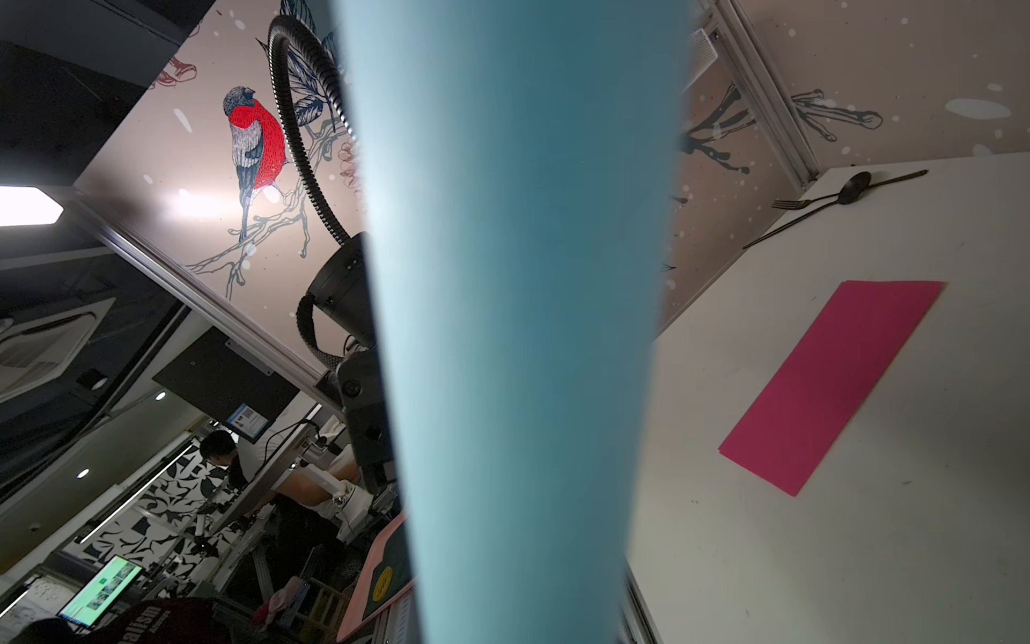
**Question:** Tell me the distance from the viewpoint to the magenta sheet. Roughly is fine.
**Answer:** 44 centimeters

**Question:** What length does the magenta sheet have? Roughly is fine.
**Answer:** 30 centimeters

